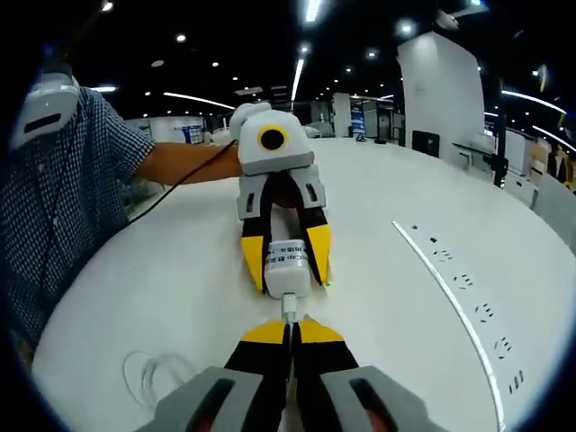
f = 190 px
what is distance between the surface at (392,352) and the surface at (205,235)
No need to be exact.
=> 26 centimeters
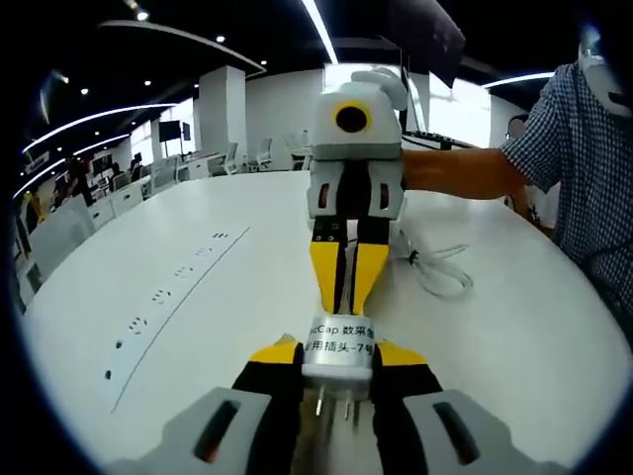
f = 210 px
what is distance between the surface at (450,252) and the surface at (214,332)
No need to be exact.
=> 26 centimeters
